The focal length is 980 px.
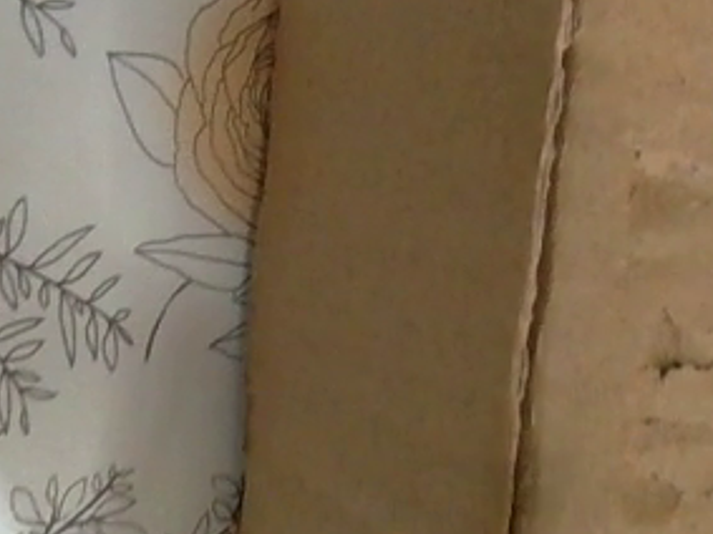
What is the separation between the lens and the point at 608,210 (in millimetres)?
100

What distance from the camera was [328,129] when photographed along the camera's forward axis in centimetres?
12.2

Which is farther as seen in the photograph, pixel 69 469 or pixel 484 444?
pixel 69 469

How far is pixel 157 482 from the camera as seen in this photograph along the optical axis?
0.135 metres

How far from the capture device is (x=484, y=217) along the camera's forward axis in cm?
9.9

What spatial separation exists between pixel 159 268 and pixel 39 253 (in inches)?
0.63

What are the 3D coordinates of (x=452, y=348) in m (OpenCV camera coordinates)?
(0.010, 0.009, 0.103)

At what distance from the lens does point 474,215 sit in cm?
10.0

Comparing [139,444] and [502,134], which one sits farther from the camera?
[139,444]

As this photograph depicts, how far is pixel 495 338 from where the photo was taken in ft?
0.321

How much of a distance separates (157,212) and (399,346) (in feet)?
0.131

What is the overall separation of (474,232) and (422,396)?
19 millimetres

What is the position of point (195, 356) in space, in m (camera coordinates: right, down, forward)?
(-0.022, 0.012, 0.135)

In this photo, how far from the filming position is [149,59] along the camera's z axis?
12.6cm

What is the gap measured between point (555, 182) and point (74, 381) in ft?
0.223

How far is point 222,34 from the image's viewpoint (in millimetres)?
131

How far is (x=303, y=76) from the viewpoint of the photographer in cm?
12.7

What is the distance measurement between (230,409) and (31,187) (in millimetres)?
42

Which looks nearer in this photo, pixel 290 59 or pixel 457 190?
pixel 457 190

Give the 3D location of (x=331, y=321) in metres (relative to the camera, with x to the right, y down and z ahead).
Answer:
(-0.003, 0.007, 0.121)
